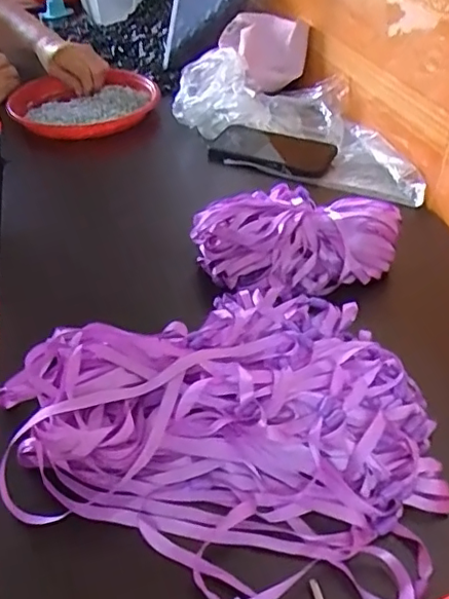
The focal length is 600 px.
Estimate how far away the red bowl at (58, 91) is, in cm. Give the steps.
Edge pixels: (7, 114), (160, 96)
Actual size ≈ 25.3 cm
Apparent size = sqrt((160 - 7)^2 + (114 - 96)^2) = 154 px
Distance = focal length * actual size / apparent size = 600 * 25.3 / 154 = 98.6 cm
